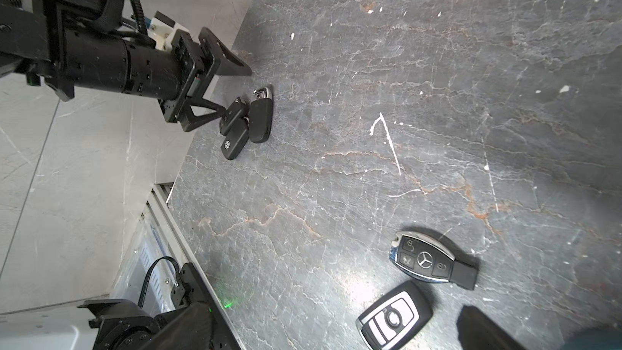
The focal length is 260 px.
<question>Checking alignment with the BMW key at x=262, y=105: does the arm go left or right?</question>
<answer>left</answer>
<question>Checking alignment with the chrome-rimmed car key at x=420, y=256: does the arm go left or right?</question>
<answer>right</answer>
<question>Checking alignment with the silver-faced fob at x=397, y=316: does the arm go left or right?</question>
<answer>right</answer>
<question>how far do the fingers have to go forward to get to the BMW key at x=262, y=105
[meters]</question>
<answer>0.314 m</answer>
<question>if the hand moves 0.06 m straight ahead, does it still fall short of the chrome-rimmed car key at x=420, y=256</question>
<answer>yes</answer>
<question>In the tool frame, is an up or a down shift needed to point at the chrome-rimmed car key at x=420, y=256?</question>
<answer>down</answer>
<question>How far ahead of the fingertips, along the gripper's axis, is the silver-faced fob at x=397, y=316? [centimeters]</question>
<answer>8.8 cm</answer>
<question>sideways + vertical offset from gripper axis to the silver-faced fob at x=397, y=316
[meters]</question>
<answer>right: 0.053 m / down: 0.123 m</answer>
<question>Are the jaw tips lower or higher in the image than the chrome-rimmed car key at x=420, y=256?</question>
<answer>lower</answer>
